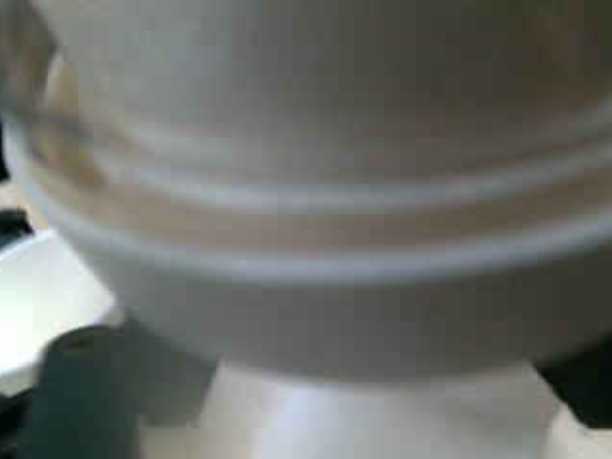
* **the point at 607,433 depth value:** 180 mm
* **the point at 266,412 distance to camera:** 215 mm
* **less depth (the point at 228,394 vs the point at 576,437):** the point at 576,437
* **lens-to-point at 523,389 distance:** 194 mm
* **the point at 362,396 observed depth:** 207 mm
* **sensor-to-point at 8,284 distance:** 256 mm
